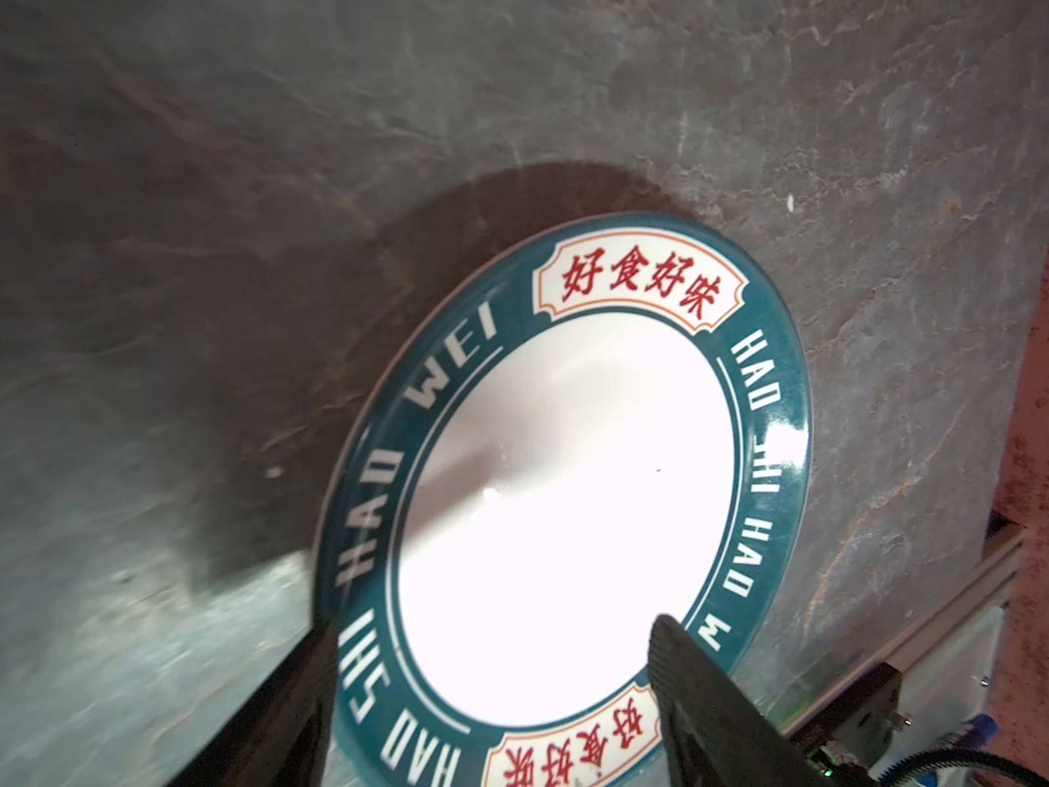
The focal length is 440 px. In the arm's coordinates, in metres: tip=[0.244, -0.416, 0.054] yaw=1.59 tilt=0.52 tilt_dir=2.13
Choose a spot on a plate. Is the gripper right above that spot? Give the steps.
Plate: at (571, 477)
Where the gripper would land: (437, 563)
Gap right in the image ≈ 0.044 m
Gap up in the image ≈ 0.016 m
Image right, in the arm's axes = (cos(yaw), sin(yaw)) = (cos(1.59), sin(1.59)) = (-0.019, 1.000)
Image up, in the arm's axes = (-sin(yaw), cos(yaw)) = (-1.000, -0.019)
Move = gap right × image right + gap up × image up = 0.044 × (-0.019, 1.000) + 0.016 × (-1.000, -0.019) = (-0.017, 0.044) m
Goal = tip + move = (0.244, -0.416) + (-0.017, 0.044) = (0.227, -0.372) m
Distance to move = √((-0.017)² + 0.044²) = 0.047 m
Lined up (within 0.02 m)? 0.047 ≥ 0.02, so no
